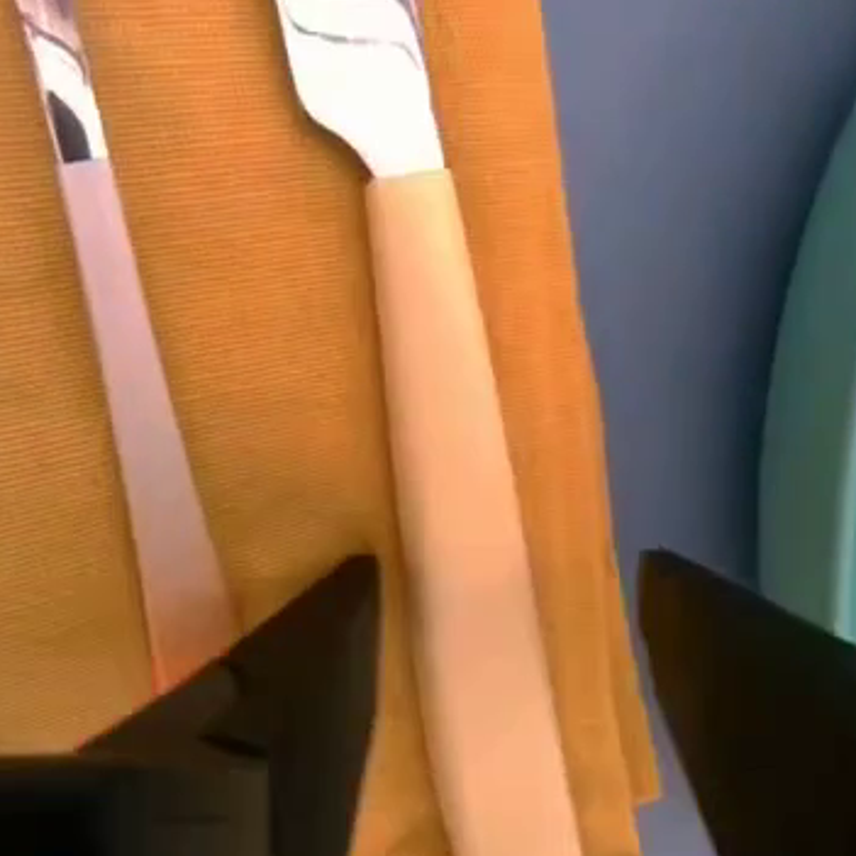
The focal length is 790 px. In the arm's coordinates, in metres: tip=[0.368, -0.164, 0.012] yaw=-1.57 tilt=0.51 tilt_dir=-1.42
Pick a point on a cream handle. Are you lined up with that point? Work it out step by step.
Cream handle: pixel (462, 579)
Where the gripper would land: (504, 577)
Error right in the picture ≈ -0.008 m
Error up in the picture ≈ 0.002 m
Picture right, in the arm's axes = (cos(yaw), sin(yaw)) = (cos(-1.57), sin(-1.57)) = (0.001, -1.000)
Picture up, in the arm's axes = (-sin(yaw), cos(yaw)) = (1.000, 0.001)
Move = error right × picture right + error up × picture up = -0.008 × (0.001, -1.000) + 0.002 × (1.000, 0.001) = (0.002, 0.008) m
New position = tip + move = (0.368, -0.164) + (0.002, 0.008) = (0.370, -0.156) m
Distance to move = √(0.002² + 0.008²) = 0.008 m
Lined up (within 0.02 m)? 0.008 < 0.02, so yes
